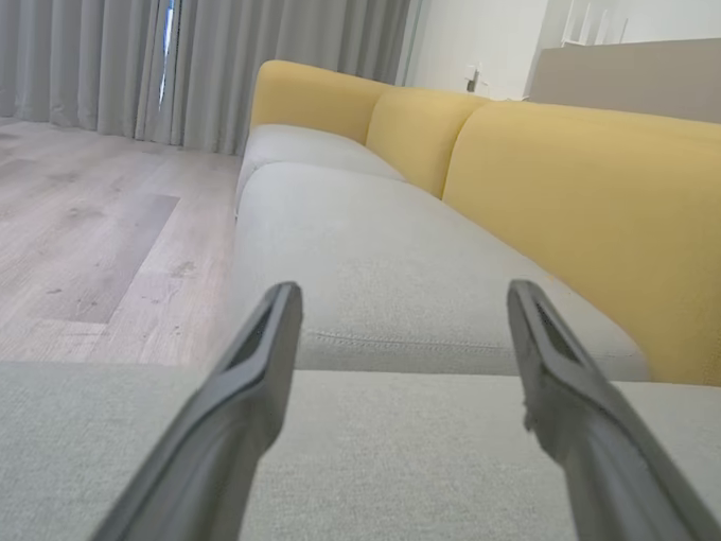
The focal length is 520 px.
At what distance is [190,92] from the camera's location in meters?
3.328

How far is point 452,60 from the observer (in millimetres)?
2547

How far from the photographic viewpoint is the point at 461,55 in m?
2.442

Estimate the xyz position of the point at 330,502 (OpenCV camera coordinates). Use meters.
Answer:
(-0.016, 0.124, 0.281)

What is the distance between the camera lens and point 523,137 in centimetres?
123.9

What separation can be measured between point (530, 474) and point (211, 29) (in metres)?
3.479

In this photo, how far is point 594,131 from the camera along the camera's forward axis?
1.011m

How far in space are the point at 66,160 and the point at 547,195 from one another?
2.277 meters

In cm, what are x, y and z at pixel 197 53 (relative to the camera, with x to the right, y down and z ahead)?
(-101.3, -135.4, 326.0)

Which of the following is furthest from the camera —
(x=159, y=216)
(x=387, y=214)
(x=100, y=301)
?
(x=159, y=216)

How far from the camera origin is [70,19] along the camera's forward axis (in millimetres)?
3083

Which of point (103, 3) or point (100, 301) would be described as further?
point (103, 3)

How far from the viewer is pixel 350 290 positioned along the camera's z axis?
2.154 ft

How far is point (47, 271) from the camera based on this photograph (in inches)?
52.90

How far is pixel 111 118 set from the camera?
3294mm

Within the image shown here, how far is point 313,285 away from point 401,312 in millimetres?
117

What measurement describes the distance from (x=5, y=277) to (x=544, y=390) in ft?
4.822

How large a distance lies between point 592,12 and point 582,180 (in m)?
1.136

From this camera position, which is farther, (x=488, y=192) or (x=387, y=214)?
(x=488, y=192)

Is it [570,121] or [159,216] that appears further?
[159,216]

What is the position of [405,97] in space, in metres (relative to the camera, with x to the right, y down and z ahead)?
(0.197, -0.763, 2.253)

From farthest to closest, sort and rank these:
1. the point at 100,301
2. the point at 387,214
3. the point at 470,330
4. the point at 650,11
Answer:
1. the point at 650,11
2. the point at 100,301
3. the point at 387,214
4. the point at 470,330

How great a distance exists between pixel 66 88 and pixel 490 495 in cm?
365.3
